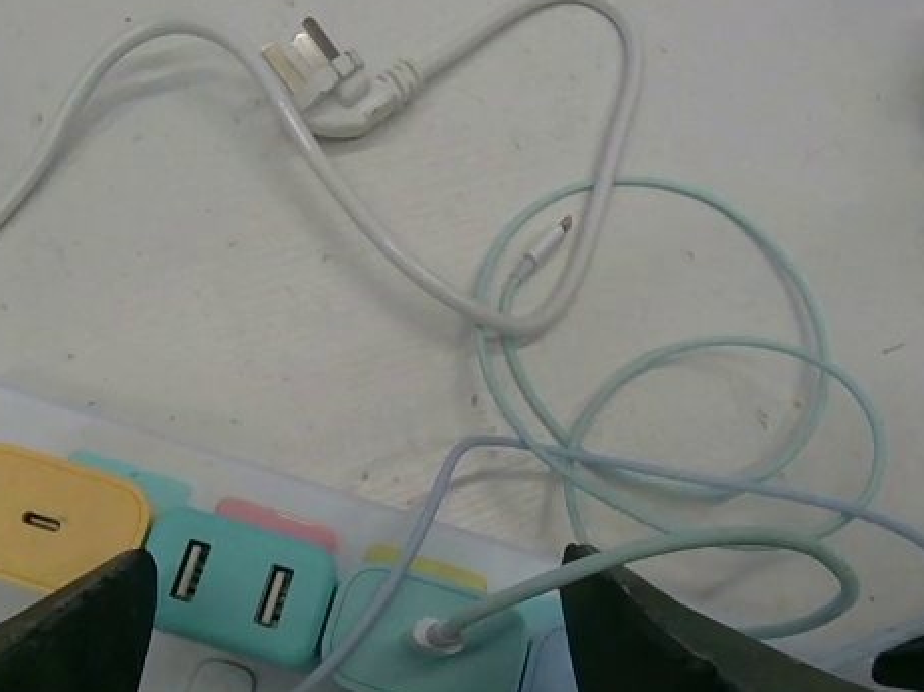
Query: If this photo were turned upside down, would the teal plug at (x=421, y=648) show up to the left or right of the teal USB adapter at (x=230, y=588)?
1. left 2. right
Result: 1
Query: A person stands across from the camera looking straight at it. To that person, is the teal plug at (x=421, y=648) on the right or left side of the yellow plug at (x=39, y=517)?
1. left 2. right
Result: 1
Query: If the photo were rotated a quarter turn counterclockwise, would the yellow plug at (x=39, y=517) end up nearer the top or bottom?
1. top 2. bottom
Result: 2
